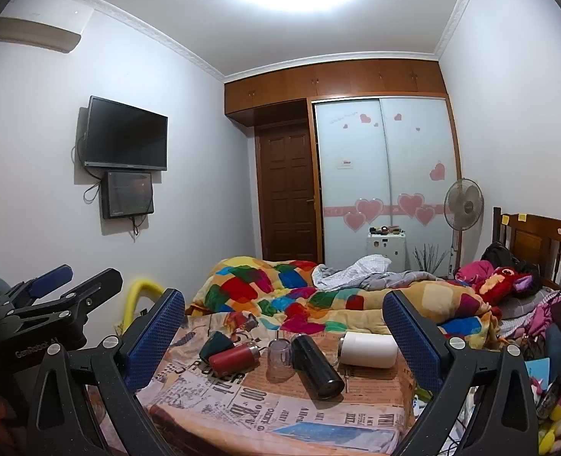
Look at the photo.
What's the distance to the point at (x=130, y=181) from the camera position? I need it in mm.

1261

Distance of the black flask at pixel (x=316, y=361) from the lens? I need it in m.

0.453

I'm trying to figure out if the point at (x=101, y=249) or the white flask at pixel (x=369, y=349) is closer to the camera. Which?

white flask at pixel (x=369, y=349)

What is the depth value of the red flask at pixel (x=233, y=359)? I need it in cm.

49.9

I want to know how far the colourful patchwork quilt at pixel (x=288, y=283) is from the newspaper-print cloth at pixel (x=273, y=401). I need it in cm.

85.4

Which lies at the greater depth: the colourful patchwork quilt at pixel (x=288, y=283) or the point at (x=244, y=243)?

point at (x=244, y=243)

